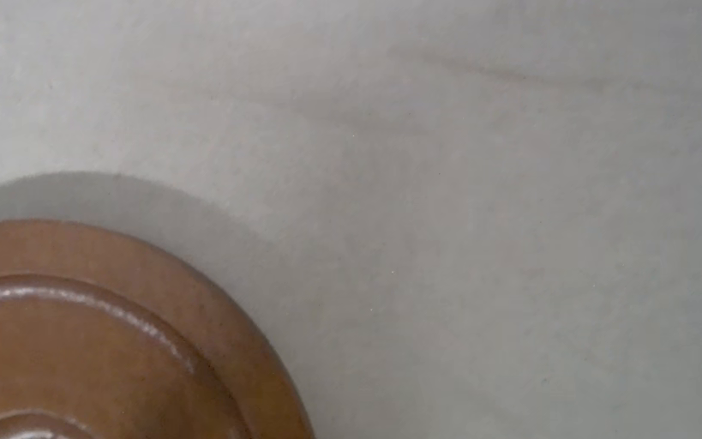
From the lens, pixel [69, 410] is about 98 mm away.
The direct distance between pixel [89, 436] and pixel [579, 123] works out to 106 mm.
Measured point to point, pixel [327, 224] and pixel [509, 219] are 33 mm apart.
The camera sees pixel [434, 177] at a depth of 117 mm.
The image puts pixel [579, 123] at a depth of 121 mm.
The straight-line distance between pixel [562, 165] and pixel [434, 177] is 23 mm.
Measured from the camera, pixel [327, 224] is 114 mm away.
